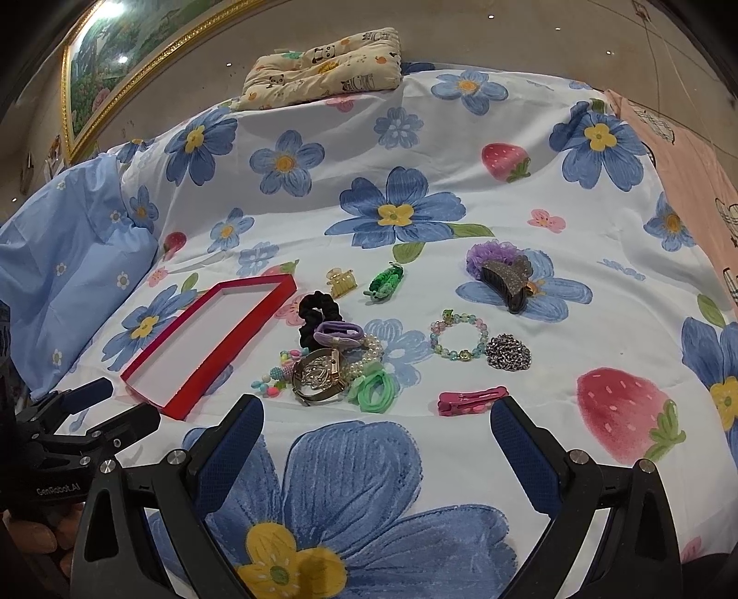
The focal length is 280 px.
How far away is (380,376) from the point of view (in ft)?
0.839

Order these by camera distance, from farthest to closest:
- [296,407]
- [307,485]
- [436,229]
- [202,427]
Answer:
[436,229] → [296,407] → [202,427] → [307,485]

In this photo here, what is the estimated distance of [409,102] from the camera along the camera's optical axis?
1.667 ft

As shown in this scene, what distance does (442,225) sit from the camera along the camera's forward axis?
50.3 cm

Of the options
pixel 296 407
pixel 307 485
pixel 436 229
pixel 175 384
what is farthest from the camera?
pixel 436 229

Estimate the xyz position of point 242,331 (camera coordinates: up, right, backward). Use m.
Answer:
(-0.021, -0.175, -0.345)

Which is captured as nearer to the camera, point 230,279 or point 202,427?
point 202,427

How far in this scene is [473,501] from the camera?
0.145 m

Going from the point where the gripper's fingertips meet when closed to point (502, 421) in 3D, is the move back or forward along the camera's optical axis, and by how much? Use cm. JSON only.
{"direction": "back", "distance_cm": 3.1}

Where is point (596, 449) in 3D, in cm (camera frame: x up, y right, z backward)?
(-9.9, 16.4, -14.4)

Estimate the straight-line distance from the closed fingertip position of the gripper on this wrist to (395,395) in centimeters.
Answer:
11.8

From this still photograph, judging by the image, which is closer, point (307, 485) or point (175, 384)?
point (307, 485)

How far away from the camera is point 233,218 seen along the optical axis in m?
0.649

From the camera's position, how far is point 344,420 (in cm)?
22.0

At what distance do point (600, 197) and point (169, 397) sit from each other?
0.816 metres

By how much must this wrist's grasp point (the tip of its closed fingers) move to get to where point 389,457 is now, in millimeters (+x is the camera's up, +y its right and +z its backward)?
(-59, 9, -47)

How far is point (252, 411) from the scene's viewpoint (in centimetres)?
9.9

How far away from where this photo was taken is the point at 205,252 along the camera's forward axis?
63.3 cm

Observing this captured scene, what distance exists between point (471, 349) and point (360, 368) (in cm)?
11.1

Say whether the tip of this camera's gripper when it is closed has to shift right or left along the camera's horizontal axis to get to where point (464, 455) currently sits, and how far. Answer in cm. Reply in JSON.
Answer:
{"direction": "right", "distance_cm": 6.1}

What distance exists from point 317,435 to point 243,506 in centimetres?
8.3

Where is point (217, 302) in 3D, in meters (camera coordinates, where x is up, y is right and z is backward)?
(0.025, -0.301, -0.485)

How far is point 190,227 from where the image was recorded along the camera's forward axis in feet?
2.198

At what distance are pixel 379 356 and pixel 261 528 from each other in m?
0.195

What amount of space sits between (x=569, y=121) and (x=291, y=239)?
70.4cm

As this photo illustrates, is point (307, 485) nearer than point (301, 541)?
No

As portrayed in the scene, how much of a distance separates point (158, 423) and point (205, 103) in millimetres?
1054
